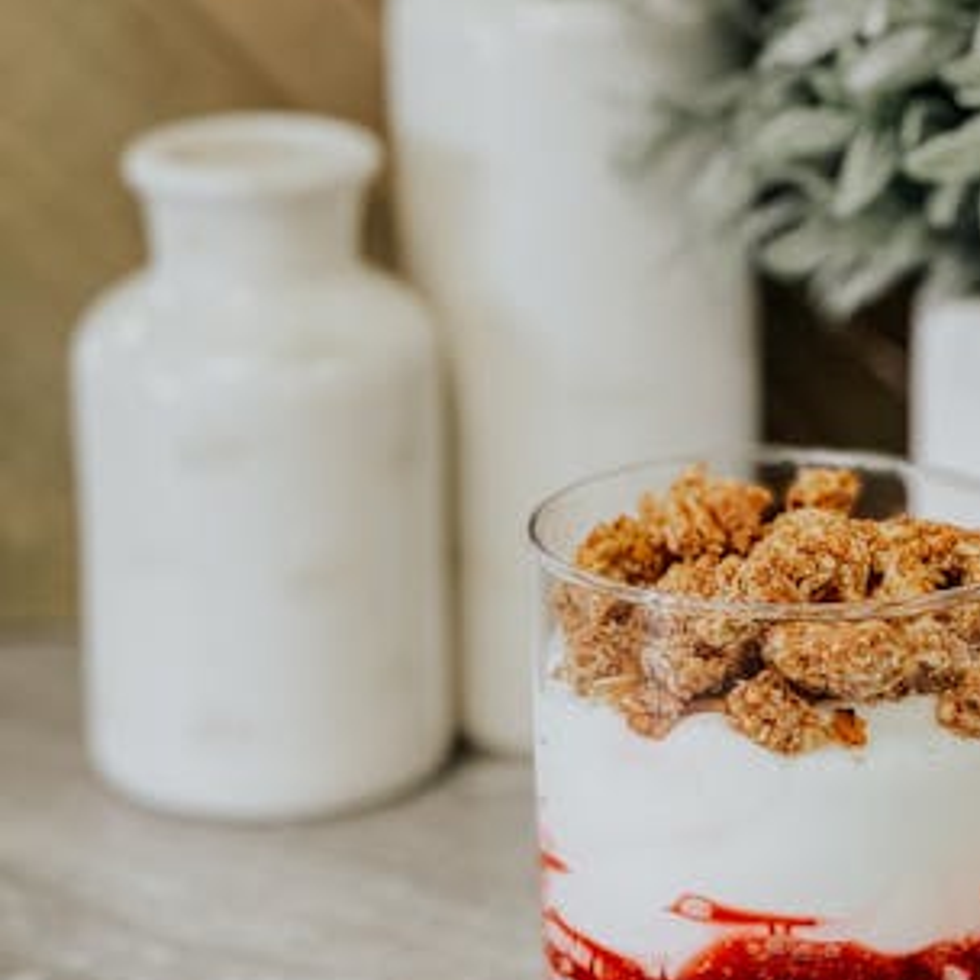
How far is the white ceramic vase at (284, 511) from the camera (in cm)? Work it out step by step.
Edges: (244, 111), (271, 822)
Real size ≈ 14.0 cm
Size in the image = √((271 − 244)² + (822 − 111)²) = 712 px
Focal length ≈ 4110 px
Depth = focal length × real size / size in the image = 4110 × 14.0 / 712 = 80.8 cm
